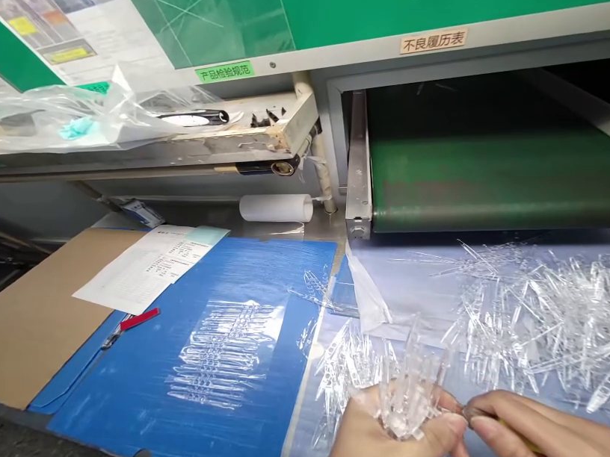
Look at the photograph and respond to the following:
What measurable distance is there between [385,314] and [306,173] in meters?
0.441

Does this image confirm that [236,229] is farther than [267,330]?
Yes

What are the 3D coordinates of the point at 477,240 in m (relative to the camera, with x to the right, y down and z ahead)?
(0.339, 0.032, 0.443)

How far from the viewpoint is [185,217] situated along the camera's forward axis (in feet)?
2.321

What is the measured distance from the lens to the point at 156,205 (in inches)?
28.96

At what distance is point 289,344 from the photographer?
0.371 metres

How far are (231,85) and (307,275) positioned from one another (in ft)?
1.615

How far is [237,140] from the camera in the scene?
0.299 m

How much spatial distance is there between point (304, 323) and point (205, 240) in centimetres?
38.7

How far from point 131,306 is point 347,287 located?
458 millimetres

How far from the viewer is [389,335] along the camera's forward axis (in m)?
0.343

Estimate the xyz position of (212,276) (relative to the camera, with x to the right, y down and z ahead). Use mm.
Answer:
(-202, 141, 521)

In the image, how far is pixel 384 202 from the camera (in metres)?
0.397

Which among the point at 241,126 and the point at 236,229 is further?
the point at 236,229

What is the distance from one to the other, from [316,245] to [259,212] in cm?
17.4

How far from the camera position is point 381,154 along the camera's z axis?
495mm

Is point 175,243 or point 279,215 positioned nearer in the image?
point 279,215

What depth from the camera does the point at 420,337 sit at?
331mm

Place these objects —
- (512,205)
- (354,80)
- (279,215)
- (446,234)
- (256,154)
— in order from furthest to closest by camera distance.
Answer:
(279,215) → (446,234) → (354,80) → (512,205) → (256,154)

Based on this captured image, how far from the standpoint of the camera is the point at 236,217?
2.111 ft

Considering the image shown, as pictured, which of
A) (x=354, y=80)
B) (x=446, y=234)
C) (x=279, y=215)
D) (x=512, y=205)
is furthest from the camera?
(x=279, y=215)

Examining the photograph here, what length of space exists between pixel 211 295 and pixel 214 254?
0.463 ft

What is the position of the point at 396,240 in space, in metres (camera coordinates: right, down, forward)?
(0.192, 0.033, 0.485)
